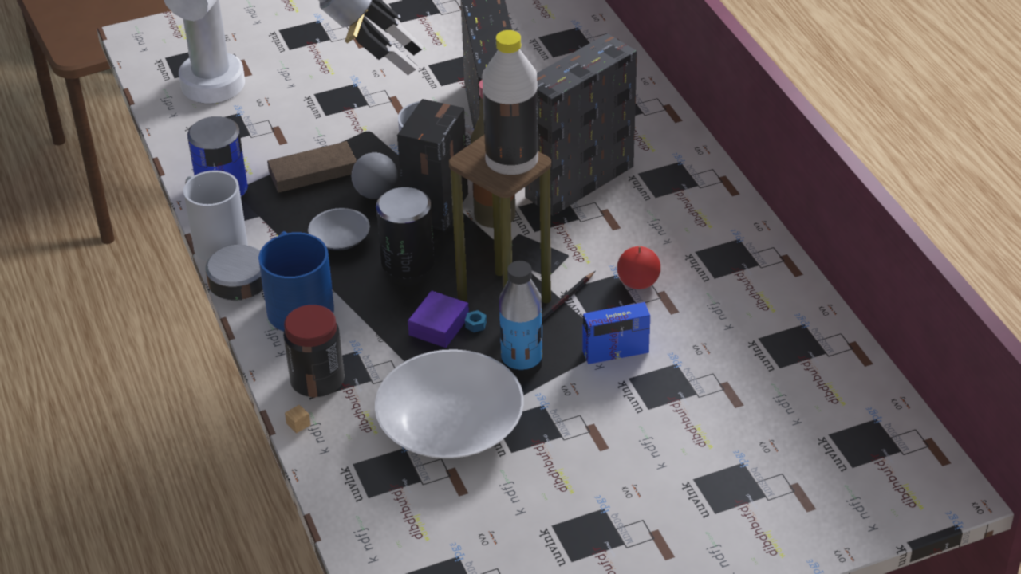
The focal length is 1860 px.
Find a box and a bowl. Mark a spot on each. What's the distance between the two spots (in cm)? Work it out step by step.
Box: at (311, 167), depth ≈ 272.1 cm
Bowl: at (449, 403), depth ≈ 238.5 cm
Offset in the image plane ≈ 38.9 cm
Depth offset = 272.1 - 238.5 = 33.6 cm
Straight-line distance = √(offset in the image plane² + depth offset²) = √(38.9² + 33.6²) = 51.4 cm
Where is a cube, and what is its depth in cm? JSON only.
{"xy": [297, 418], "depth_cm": 234.7}
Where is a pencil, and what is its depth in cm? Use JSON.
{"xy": [566, 296], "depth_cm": 252.3}
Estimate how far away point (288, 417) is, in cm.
235.4
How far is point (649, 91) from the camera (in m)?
2.874
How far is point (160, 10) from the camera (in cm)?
377.3
